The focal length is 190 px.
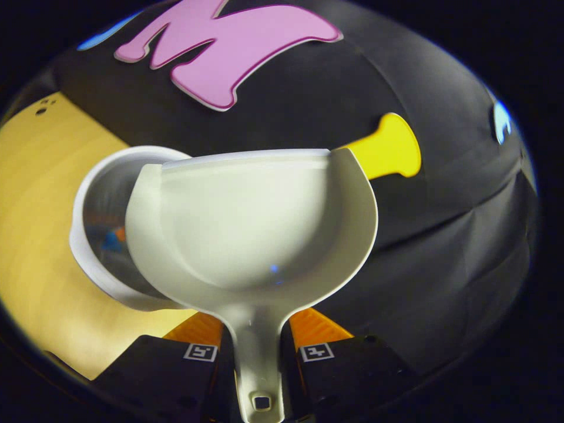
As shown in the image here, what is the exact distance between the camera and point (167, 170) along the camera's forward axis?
6.11 inches

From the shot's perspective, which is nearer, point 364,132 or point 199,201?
point 199,201

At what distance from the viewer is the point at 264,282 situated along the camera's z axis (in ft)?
0.454

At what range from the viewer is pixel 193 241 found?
5.70 inches

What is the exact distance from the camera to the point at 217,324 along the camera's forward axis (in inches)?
3.54

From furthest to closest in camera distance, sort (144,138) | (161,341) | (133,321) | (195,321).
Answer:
(144,138)
(133,321)
(195,321)
(161,341)

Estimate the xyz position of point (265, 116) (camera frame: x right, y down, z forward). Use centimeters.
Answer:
(-2.5, -20.8, 32.1)

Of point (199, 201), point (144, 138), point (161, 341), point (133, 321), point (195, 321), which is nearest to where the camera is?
point (161, 341)

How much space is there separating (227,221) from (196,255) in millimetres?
42

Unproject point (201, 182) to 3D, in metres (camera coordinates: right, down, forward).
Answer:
(-0.071, -0.030, 0.157)

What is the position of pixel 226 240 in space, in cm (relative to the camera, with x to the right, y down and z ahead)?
(-4.5, 2.7, 14.9)

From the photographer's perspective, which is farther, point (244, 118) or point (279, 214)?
point (244, 118)

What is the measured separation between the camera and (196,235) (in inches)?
5.78

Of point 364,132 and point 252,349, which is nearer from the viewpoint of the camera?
point 252,349

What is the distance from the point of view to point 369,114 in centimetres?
28.2

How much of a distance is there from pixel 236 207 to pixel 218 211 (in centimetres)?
1.6

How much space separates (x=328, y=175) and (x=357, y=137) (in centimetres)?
22.3

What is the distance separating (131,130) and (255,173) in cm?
48.2

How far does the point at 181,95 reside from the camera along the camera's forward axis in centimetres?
28.0

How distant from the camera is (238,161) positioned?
16.1 centimetres

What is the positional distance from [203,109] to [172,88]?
9.8cm

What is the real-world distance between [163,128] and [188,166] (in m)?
0.329

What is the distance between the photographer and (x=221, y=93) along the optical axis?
280 millimetres
